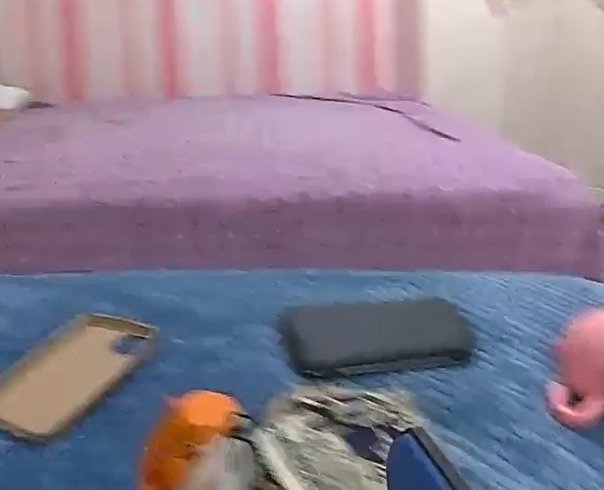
Operator: Need depth of the surface at 524,394 from the camera.
Robot: About 0.373 m.
Operator: Need depth of the surface at 385,50 from the camera.
Robot: About 2.882 m.
Operator: Need depth of the surface at 306,314 from the camera.
Robot: About 0.447 m.
Operator: Need depth of the surface at 159,58 from the camera.
Robot: About 2.802 m.
Operator: Need depth of the surface at 224,219 from the camera.
Robot: About 1.060 m.
Operator: Need depth of the surface at 572,150 from the camera.
Robot: About 2.487 m.
